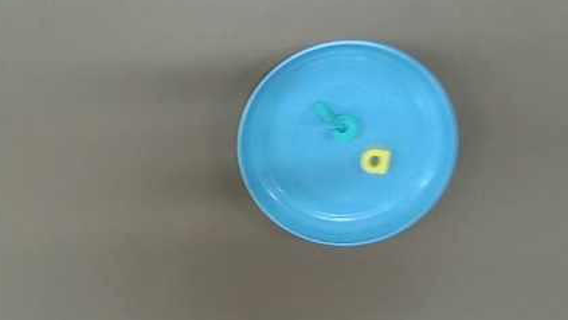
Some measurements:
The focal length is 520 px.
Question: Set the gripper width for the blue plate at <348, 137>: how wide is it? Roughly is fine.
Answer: 20 centimetres

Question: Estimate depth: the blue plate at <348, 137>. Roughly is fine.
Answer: 48 centimetres

